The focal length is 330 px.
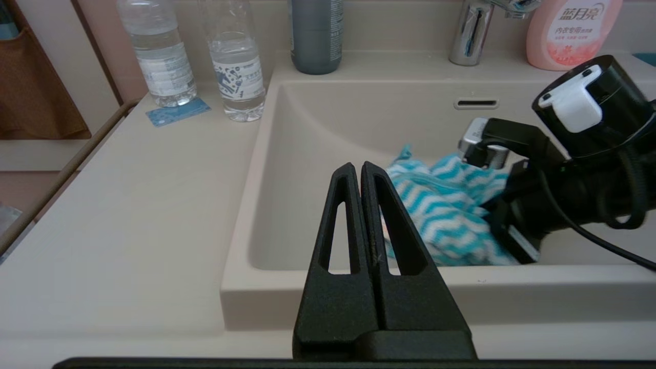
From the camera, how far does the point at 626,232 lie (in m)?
0.398

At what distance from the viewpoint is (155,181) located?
381mm

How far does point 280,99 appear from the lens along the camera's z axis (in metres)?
0.436

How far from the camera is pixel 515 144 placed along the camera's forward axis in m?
0.280

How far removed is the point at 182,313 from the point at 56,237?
0.167m

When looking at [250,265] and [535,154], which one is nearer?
[250,265]

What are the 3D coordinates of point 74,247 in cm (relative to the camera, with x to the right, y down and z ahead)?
(-24.0, 5.5, 31.3)

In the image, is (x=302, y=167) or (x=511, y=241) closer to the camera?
(x=511, y=241)

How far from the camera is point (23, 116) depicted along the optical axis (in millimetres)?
575

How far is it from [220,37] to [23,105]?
41.2cm

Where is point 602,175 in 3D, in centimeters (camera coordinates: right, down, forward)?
(19.6, -1.1, 23.5)

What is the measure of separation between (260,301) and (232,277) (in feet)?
0.081

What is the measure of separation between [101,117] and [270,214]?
1.687ft

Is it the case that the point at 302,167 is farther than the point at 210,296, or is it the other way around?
the point at 302,167

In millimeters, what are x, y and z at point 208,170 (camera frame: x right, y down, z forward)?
(-142, -23, 396)

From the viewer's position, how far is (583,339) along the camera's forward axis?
0.248m

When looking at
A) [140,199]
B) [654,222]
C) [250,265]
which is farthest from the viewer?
[654,222]

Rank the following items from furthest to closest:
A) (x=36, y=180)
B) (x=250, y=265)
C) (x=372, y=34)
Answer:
(x=36, y=180) → (x=372, y=34) → (x=250, y=265)

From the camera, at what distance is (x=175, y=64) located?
0.469m

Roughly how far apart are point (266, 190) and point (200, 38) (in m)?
0.362

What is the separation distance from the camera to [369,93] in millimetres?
473

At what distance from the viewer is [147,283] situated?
28.8 centimetres

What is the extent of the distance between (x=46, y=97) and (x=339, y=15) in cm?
51.2
